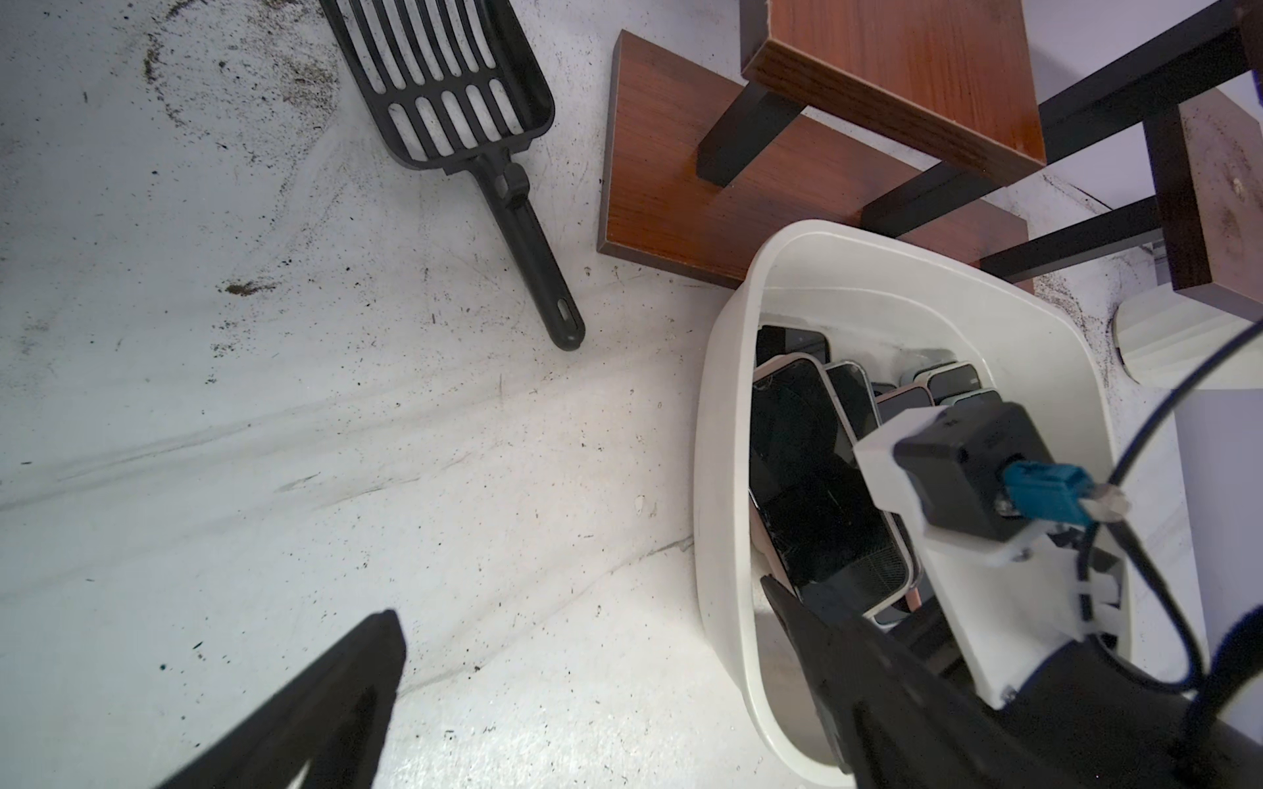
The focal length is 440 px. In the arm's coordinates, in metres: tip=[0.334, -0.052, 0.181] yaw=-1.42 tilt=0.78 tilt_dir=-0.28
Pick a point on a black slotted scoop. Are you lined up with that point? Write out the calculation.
Black slotted scoop: pixel (441, 58)
Spot straight below the gripper: (509, 552)
Offset right in the image ≈ -0.056 m
Offset up in the image ≈ 0.264 m
Image right, in the arm's axes = (cos(yaw), sin(yaw)) = (cos(-1.42), sin(-1.42)) = (0.150, -0.989)
Image up, in the arm's axes = (-sin(yaw), cos(yaw)) = (0.989, 0.150)
Move = offset right × image right + offset up × image up = -0.056 × (0.150, -0.989) + 0.264 × (0.989, 0.150) = (0.253, 0.095) m
Goal = tip + move = (0.334, -0.052) + (0.253, 0.095) = (0.587, 0.043) m
Length of the move = √(0.253² + 0.095²) = 0.270 m
Lined up (within 0.02 m)? 0.270 ≥ 0.02, so no
